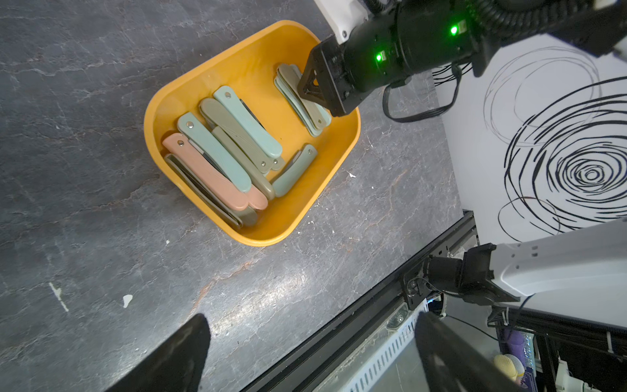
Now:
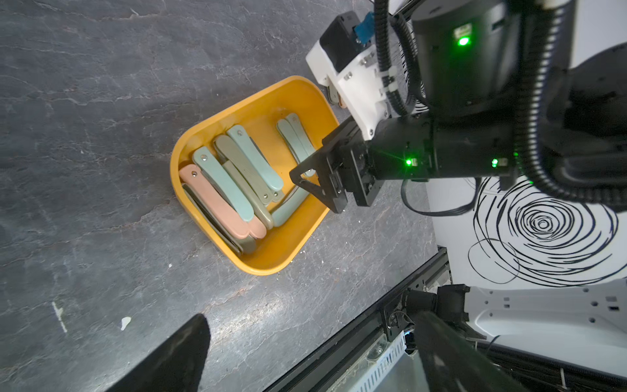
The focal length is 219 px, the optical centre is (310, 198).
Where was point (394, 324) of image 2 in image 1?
[415, 292]
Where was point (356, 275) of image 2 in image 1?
[372, 244]
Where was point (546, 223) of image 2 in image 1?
[595, 174]
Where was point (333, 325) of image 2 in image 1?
[349, 295]
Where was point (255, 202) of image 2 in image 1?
[252, 171]
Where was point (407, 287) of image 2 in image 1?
[429, 255]
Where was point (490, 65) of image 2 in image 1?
moved
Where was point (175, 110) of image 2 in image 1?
[155, 76]
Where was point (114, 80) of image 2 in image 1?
[81, 46]
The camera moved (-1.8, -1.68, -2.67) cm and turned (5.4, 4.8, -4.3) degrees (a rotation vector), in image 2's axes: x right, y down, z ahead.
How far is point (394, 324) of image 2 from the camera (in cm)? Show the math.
Match in image 1: (415, 292)
Lens distortion: small, but non-square pixels can throw off triangulation
Estimated depth ~ 45.0 cm
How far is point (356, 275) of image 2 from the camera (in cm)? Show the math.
Match in image 1: (372, 244)
Lens distortion: small
Without the rotation = (372, 244) rotated by (-5.4, -4.8, 4.3) degrees = (350, 269)
Shift in x = 350 - 356 = -6 px, too small to triangulate
Estimated depth ~ 42.2 cm
